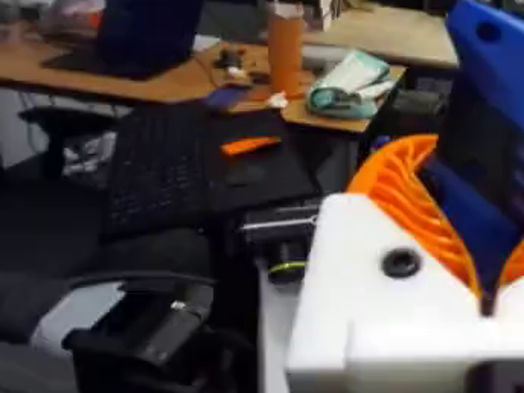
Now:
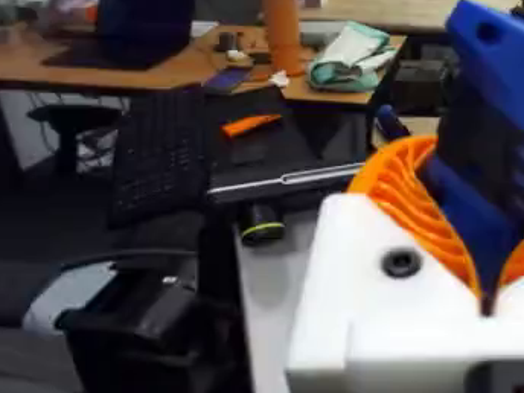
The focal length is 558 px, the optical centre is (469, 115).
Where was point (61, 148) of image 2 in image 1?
[49, 151]
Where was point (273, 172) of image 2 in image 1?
[303, 209]
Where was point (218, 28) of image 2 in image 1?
[221, 44]
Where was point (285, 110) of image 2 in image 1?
[284, 134]
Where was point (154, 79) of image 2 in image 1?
[152, 91]
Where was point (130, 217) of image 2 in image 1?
[123, 231]
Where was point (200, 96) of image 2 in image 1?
[200, 113]
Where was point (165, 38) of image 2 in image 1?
[167, 50]
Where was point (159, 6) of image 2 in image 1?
[163, 19]
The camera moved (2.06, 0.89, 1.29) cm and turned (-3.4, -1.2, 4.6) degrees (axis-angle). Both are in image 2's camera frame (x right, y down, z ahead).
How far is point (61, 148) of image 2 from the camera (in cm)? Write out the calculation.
In image 1: (49, 151)
Lens distortion: small
With the camera's turn undone = (49, 151) rotated by (3.4, 1.2, -4.6) degrees = (71, 150)
Parallax in x = 71 - 61 = 10 px
Pixels from centre = 71 - 469 = -398 px
Depth = (focal length · move right - pixels from centre · move ahead) / parallax = (558 · 2.06 - (-398) · 1.29) / 10 = (1149.48 - (-513.42)) / 10 = 1662.9 / 10 = 166.3 cm
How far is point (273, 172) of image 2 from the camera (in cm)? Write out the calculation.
In image 1: (303, 209)
Lens distortion: small
With the camera's turn undone = (303, 209) rotated by (3.4, 1.2, -4.6) degrees = (324, 187)
Parallax in x = 324 - 273 = 51 px
Pixels from centre = 324 - 469 = -145 px
Depth = (focal length · move right - pixels from centre · move ahead) / parallax = (558 · 2.06 - (-145) · 1.29) / 51 = (1149.48 - (-187.05)) / 51 = 1336.53 / 51 = 26.2 cm
